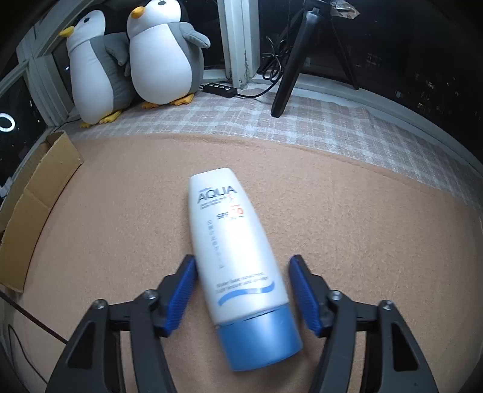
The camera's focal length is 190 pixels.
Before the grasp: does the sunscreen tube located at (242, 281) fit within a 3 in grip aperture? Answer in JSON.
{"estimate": true}
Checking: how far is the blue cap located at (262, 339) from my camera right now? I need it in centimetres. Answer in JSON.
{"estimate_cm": 7.3}
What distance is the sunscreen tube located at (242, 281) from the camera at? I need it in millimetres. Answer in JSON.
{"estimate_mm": 88}
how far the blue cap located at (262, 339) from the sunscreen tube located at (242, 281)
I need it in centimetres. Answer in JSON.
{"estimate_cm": 3.1}
